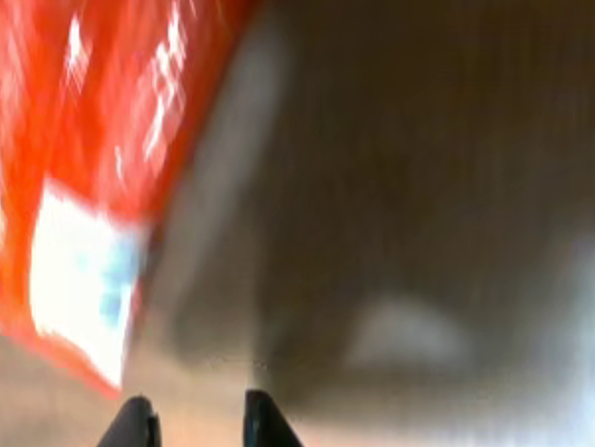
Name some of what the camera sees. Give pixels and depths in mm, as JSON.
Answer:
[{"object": "red packet", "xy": [125, 80], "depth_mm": 64}]

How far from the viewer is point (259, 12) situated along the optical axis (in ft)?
0.22

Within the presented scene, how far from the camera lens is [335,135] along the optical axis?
2.81 inches

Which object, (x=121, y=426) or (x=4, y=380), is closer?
(x=121, y=426)

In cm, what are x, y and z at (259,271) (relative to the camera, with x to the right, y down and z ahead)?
(-0.5, 0.6, 8.6)

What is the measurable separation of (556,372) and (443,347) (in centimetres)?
1.2

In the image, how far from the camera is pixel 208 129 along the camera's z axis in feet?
0.25

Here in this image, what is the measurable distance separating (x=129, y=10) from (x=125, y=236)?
0.094 feet

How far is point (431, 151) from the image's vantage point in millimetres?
69

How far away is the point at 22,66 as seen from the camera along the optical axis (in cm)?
6.6

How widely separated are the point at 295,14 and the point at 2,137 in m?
0.04

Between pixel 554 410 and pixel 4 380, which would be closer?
pixel 554 410

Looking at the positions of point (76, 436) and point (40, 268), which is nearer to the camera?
point (40, 268)

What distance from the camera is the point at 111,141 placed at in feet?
0.22

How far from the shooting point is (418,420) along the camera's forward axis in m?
0.09

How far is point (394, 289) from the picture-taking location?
3.15 inches

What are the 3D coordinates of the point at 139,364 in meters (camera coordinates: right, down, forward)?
(-0.027, 0.024, 0.106)
